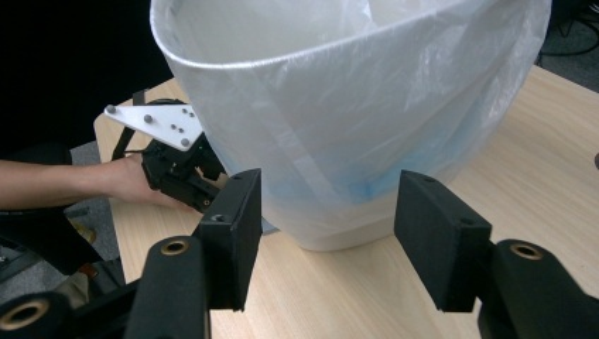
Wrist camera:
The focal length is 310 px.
If I drew a straight line from pixel <314, 202> to pixel <548, 213>, how long would it be? (in cm)

26.8 cm

If I drew a straight line from pixel <116, 262> to pixel <373, 240>, how long would it be? (in cm)

42.0 cm

If I drew a straight line from pixel <194, 81> to pixel <411, 184>, how long would it be? (in cm)

10.5 cm

Between pixel <194, 81> and pixel <548, 213>, which is at greater depth?

pixel <548, 213>

Range to pixel <314, 202>? (in cm)

18.9 cm

From the camera, how far is pixel <116, 262>? (in cm)

49.6 cm

Now determine: pixel <411, 184> or pixel <550, 37>, which is farther from the camera?

pixel <550, 37>

